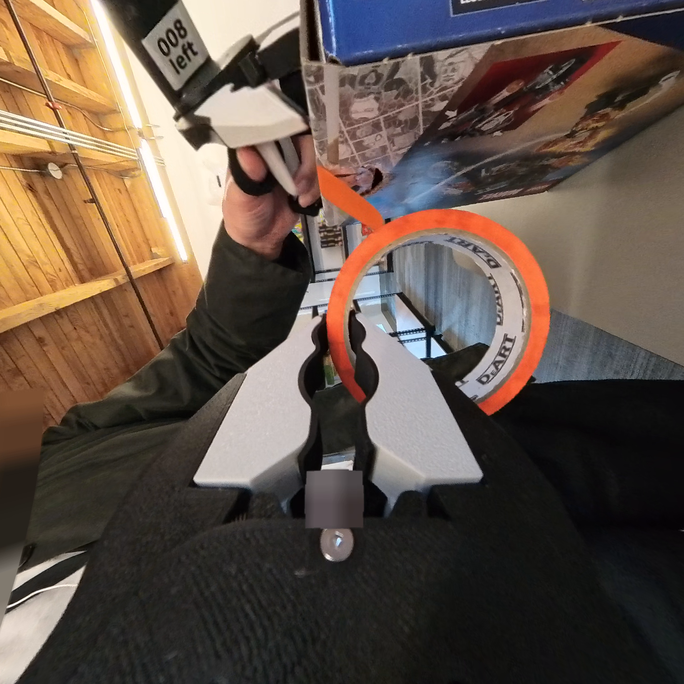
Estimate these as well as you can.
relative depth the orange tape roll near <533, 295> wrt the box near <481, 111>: 2.3cm
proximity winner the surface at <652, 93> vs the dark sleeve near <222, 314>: The surface at <652, 93>
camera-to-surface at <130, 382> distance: 39.5cm
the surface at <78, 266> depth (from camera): 297.1cm
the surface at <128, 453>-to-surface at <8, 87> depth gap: 216.7cm
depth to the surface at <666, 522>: 20.4cm
